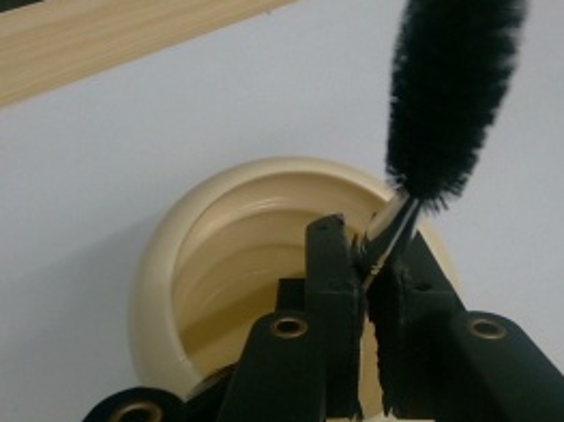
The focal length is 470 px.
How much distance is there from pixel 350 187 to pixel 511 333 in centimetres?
8.9

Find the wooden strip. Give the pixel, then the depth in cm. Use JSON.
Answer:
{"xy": [78, 41], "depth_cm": 32.4}

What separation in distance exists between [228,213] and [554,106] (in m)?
0.279

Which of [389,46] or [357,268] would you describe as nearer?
[357,268]

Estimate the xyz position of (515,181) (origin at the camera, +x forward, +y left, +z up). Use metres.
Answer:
(0.284, -0.148, 0.019)

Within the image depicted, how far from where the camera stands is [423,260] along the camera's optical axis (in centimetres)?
9.4

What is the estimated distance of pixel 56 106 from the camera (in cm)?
27.0

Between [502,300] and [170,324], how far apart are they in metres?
0.192

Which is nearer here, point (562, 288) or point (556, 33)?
point (562, 288)

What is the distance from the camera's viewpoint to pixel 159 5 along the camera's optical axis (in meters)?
0.350

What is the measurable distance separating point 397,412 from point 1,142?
25.2 cm

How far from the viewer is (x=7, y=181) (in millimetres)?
244

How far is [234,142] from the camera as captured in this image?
27.2 centimetres

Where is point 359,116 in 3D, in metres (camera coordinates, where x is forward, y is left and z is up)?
(0.294, -0.049, 0.060)

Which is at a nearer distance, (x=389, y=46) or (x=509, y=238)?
(x=509, y=238)

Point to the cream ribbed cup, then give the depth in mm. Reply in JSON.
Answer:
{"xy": [228, 258], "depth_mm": 195}

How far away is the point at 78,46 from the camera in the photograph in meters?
0.322

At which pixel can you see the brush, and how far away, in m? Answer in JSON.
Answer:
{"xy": [447, 86], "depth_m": 0.063}

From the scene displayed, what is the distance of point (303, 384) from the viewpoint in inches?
2.46

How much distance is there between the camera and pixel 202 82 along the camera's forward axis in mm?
291
